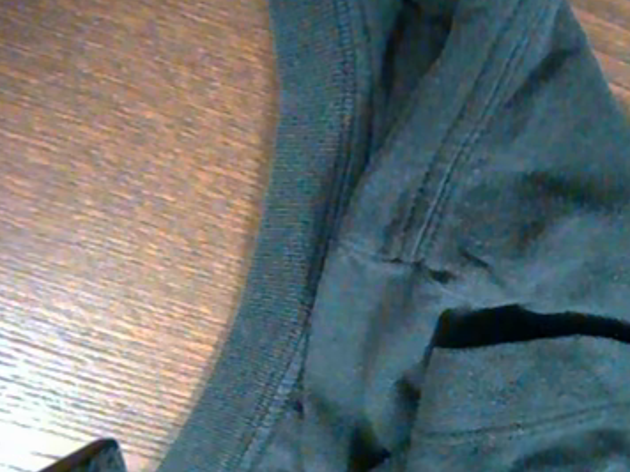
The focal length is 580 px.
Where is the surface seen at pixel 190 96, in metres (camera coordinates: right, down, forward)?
(-0.032, -0.036, 0.159)

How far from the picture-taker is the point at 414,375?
0.510 feet

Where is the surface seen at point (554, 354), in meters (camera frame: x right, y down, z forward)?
(0.064, 0.032, 0.145)

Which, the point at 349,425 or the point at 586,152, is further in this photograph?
the point at 349,425

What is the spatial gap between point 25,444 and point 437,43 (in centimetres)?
16.6

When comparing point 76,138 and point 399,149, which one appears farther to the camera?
point 76,138

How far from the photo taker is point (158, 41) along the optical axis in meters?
0.158

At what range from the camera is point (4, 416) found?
18.3cm

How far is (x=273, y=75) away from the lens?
0.156 m

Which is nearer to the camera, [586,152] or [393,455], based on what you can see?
[586,152]

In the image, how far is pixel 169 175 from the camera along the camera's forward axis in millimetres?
164

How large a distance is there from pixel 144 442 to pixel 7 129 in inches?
3.75

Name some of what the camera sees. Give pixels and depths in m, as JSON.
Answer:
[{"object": "ribbed collar", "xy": [296, 211], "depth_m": 0.157}]

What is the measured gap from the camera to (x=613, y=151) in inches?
5.26

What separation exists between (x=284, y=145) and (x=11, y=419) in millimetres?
116

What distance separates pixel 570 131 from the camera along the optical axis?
0.135m

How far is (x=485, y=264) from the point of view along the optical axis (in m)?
0.144

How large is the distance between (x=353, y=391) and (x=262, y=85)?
0.283 ft
